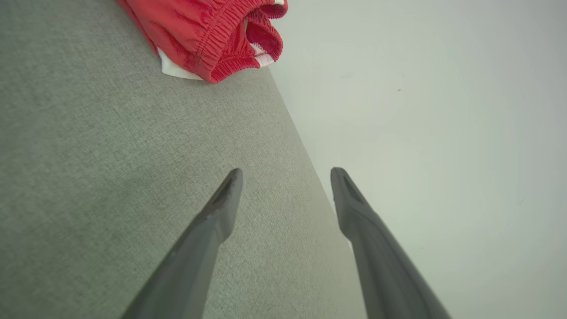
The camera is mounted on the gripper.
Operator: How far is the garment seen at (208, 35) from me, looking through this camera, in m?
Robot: 0.160m.
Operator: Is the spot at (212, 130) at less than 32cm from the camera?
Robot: Yes.
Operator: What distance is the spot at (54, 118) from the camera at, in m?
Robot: 0.110m.
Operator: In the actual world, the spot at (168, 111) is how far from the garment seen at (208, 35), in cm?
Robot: 6.7cm.
